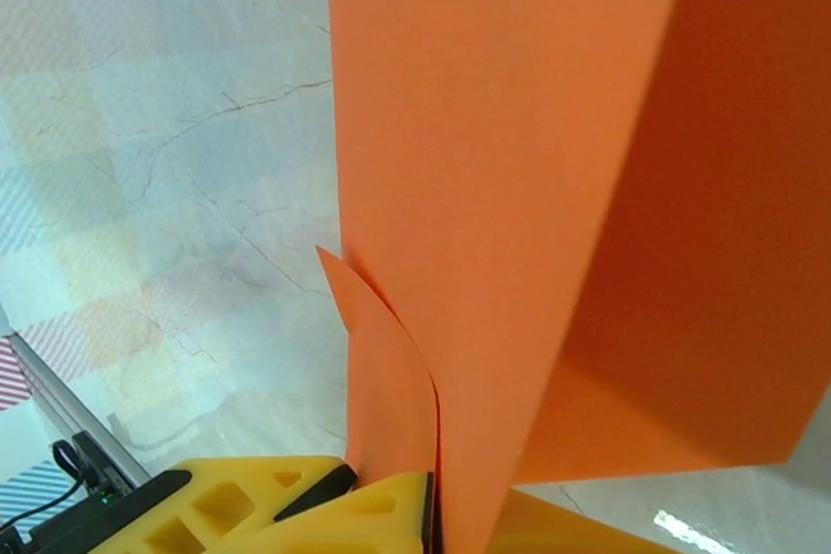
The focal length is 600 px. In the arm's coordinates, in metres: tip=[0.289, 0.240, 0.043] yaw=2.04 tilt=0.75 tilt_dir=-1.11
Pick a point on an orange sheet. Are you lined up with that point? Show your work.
Orange sheet: pixel (659, 214)
Spot straight below the gripper: (555, 400)
Offset right in the image ~ 0.019 m
Offset up in the image ~ 0.046 m
Image right, in the arm's axes = (cos(yaw), sin(yaw)) = (cos(2.04), sin(2.04)) = (-0.452, 0.892)
Image up, in the arm's axes = (-sin(yaw), cos(yaw)) = (-0.892, -0.452)
Move = offset right * image right + offset up * image up = 0.019 * (-0.452, 0.892) + 0.046 * (-0.892, -0.452) = (-0.050, -0.004) m
Target = tip + move = (0.289, 0.240) + (-0.050, -0.004) = (0.239, 0.236) m
Length of the move = sqrt((-0.050)**2 + (-0.004)**2) = 0.050 m
Lined up (within 0.02 m)? 0.050 >= 0.02, so no
